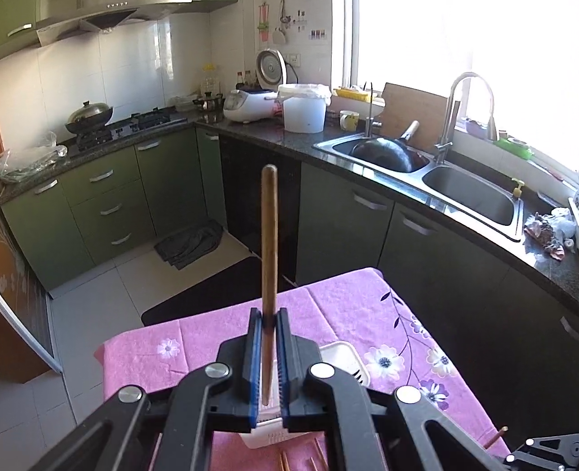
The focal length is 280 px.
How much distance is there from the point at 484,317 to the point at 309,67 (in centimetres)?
152.8

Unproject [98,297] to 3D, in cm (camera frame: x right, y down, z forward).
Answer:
(-115.6, 36.7, 135.6)

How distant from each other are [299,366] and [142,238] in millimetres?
1833

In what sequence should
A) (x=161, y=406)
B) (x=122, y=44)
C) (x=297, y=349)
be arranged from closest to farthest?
(x=161, y=406) < (x=297, y=349) < (x=122, y=44)

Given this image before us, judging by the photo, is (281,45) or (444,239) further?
(281,45)

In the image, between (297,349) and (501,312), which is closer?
(297,349)

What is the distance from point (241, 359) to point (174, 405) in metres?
0.031

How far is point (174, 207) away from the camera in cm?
172.3

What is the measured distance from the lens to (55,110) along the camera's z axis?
120.1cm

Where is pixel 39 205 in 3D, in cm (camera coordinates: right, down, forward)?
(-133.1, -18.5, 102.3)

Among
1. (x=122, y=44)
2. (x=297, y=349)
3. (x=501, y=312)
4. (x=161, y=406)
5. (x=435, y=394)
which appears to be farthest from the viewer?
(x=122, y=44)

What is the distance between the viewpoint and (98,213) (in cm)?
133.5

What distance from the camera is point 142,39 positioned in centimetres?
141.0

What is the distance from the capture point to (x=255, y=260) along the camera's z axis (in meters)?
1.672

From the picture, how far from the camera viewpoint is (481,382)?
2.341 feet

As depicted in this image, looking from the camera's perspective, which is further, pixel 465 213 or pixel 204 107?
pixel 204 107

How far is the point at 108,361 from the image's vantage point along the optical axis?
38.1 centimetres

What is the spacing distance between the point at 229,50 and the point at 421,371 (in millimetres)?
2177

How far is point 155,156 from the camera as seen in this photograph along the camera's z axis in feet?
4.773

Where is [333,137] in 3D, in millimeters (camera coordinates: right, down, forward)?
(201, -434, 1171)

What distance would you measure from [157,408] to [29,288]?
170.5 cm

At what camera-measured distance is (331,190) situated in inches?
38.75

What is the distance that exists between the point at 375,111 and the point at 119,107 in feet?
5.531
